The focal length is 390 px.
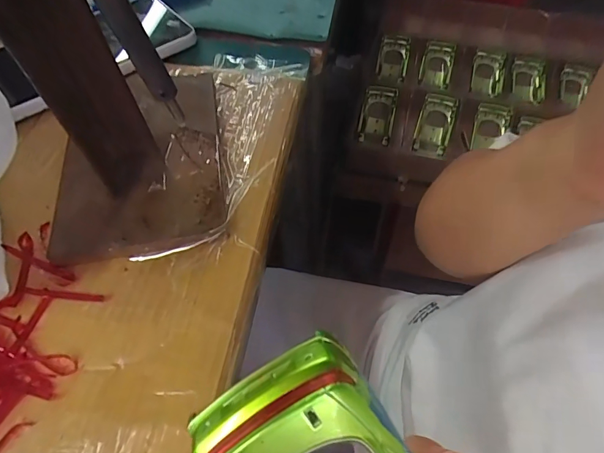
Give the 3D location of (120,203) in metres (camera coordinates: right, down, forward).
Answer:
(-0.111, -0.014, 0.252)

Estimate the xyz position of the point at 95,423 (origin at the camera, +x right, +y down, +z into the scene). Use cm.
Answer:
(-9.7, 9.3, 19.5)

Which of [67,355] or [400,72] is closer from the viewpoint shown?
[67,355]

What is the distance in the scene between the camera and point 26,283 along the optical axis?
23.2cm

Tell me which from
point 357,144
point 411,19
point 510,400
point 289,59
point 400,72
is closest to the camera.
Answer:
point 510,400

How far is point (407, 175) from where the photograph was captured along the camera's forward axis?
58.2cm

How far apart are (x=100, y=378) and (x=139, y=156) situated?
0.428 feet

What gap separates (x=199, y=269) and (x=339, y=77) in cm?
89.7

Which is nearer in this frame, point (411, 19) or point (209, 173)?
point (209, 173)

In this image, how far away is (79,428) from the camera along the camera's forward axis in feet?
0.637

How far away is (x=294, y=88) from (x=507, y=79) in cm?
53.1

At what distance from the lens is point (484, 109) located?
60.3cm

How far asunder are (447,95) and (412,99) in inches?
2.28

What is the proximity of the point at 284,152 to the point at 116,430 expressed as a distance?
19.4cm

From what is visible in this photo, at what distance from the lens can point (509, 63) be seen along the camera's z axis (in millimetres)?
660

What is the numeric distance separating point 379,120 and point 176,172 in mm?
451

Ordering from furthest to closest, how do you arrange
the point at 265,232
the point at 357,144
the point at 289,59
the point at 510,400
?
the point at 357,144
the point at 289,59
the point at 265,232
the point at 510,400

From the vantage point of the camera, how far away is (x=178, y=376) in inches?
8.19

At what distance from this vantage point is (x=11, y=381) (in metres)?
0.204

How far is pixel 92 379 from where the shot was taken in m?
0.207

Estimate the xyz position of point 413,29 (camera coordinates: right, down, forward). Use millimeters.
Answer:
(245, -432, 848)

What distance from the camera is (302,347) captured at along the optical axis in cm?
11.2

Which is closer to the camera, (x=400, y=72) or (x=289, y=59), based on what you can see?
(x=289, y=59)
